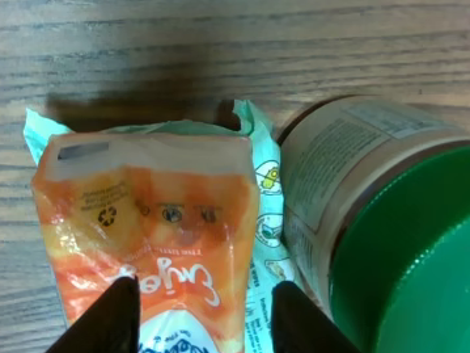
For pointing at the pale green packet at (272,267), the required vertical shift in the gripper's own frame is down.
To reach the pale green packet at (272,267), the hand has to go right.
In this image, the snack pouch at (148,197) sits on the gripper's left.
